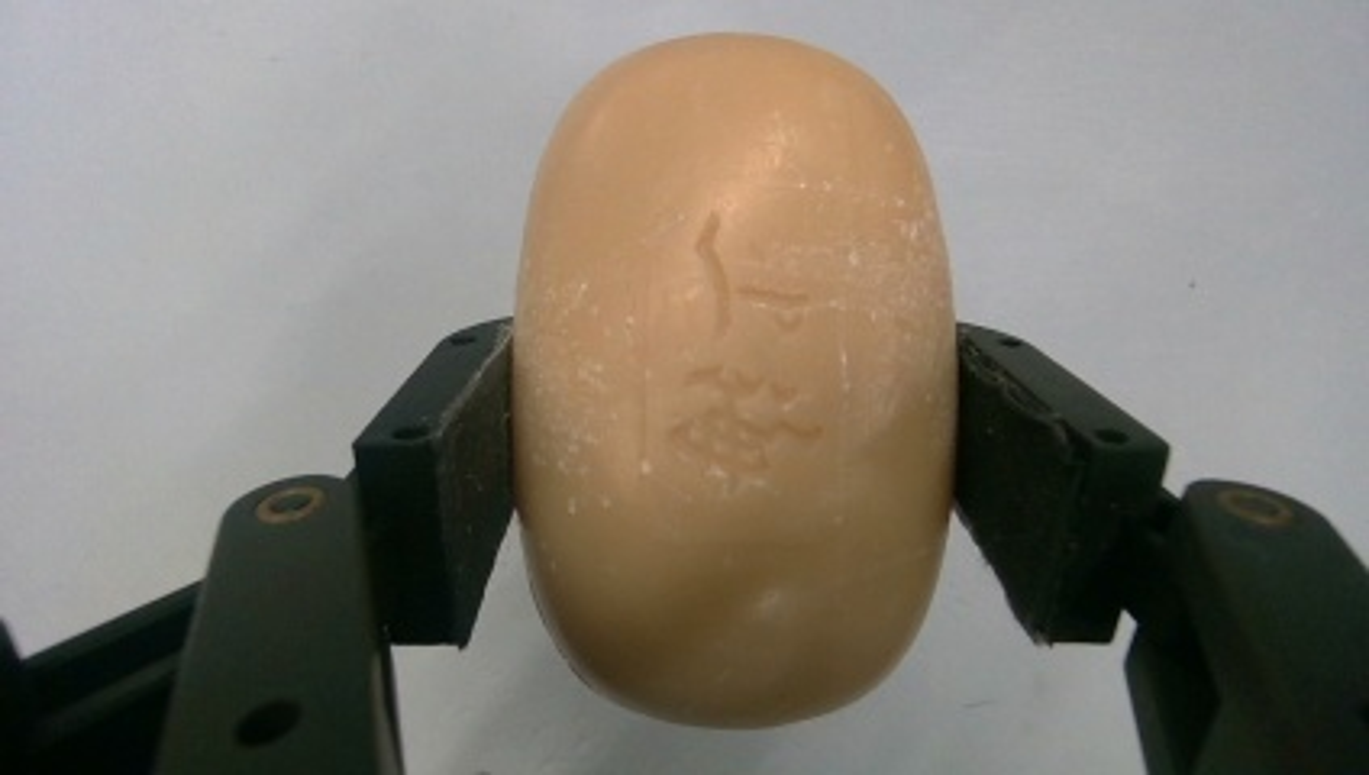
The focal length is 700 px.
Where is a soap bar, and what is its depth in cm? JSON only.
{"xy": [734, 321], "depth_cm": 8.1}
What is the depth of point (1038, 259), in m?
0.180
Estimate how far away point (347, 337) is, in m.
0.174
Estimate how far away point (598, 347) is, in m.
0.084
